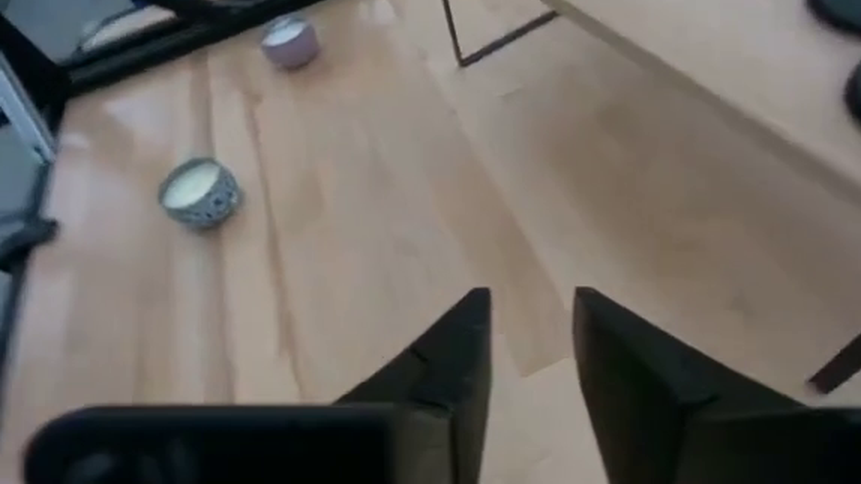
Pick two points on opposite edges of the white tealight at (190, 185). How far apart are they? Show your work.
True span ≈ 5.3 cm
Edge pixels: (165, 206), (215, 165)
Span in pixels = sqrt((215 - 165)^2 + (206 - 165)^2) = 65 px
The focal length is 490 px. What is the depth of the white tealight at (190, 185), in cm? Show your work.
Depth = focal length * true span / span in pixels = 490 * 5.3 / 65 = 40.0 cm
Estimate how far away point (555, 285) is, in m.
0.343
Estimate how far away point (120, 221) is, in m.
0.464
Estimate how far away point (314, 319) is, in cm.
36.2
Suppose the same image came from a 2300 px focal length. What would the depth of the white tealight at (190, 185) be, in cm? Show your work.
Depth = focal length * true span / span in pixels = 2300 * 5.3 / 65 = 187.5 cm
